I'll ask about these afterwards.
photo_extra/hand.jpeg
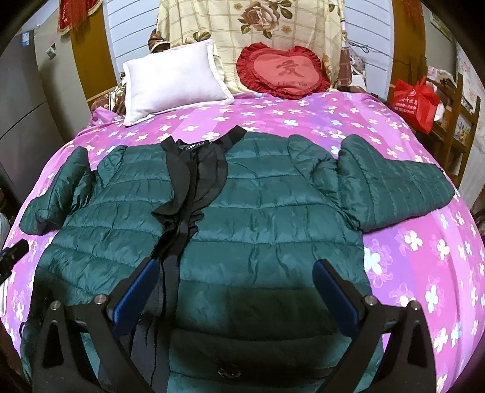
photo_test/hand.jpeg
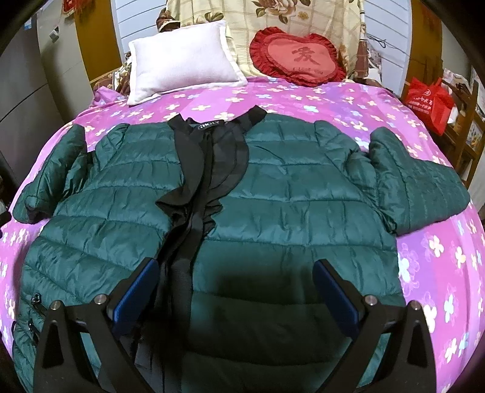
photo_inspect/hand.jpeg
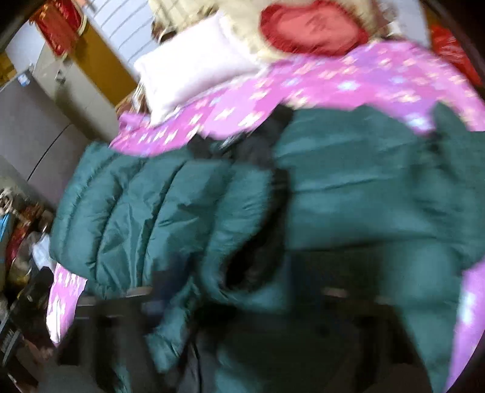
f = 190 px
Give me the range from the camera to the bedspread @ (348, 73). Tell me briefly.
About 277 mm.

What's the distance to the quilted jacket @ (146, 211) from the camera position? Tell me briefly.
Its depth is about 139 mm.

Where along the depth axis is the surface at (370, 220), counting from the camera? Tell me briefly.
It's about 109 mm away.

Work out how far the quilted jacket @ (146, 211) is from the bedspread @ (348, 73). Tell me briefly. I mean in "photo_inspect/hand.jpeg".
Approximately 474 mm.

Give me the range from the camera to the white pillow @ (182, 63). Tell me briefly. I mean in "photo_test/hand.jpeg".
Around 468 mm.

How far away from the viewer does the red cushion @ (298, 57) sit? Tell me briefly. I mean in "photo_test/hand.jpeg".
566 mm.

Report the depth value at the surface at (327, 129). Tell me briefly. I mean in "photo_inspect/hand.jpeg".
The depth is 168 mm.

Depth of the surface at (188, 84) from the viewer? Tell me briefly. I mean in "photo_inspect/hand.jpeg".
470 mm.

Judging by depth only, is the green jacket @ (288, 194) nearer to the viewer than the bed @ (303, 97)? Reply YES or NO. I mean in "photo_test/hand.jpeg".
YES

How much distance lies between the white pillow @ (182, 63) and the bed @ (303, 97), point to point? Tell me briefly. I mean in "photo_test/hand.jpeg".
~408 mm

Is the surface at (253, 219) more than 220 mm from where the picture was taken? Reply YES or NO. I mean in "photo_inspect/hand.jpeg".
NO

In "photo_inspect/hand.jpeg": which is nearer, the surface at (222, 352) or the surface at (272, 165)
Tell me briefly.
The surface at (222, 352) is closest.

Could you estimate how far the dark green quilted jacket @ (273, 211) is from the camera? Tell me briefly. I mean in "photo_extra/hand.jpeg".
It's roughly 212 mm from the lens.

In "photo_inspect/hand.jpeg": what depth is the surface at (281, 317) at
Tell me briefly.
I'd say 106 mm.

